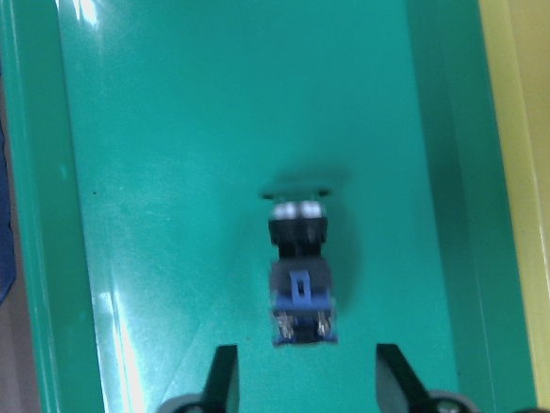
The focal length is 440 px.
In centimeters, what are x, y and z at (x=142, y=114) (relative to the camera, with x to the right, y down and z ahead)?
(-7.3, -5.1, 24.1)

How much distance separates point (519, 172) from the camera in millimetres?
209

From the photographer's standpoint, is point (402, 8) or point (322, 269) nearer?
point (322, 269)

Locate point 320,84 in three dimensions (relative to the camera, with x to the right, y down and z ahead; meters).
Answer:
(0.025, -0.066, 0.240)

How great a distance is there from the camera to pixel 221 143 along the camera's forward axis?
240 mm

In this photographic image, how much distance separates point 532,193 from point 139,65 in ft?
0.69

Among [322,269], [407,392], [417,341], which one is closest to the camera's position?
[407,392]

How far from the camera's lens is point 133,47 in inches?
9.56

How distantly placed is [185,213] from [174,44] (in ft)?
0.31

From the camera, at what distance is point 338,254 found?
0.777 ft

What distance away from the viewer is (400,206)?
0.779 ft

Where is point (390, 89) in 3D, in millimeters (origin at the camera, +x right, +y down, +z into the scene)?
(63, -63, 240)

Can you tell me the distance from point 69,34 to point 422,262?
0.755 feet

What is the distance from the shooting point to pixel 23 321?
9.51 inches

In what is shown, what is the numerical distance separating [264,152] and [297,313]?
0.09 meters

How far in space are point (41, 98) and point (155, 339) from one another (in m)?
0.14

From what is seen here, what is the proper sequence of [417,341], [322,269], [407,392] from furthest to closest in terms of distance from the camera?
1. [417,341]
2. [322,269]
3. [407,392]

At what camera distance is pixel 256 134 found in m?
0.24

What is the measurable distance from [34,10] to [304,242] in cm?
18.8

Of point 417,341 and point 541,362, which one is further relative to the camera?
point 417,341

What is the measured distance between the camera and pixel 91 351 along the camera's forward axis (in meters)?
0.23

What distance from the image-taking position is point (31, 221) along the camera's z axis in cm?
21.8

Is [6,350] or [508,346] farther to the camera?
[6,350]
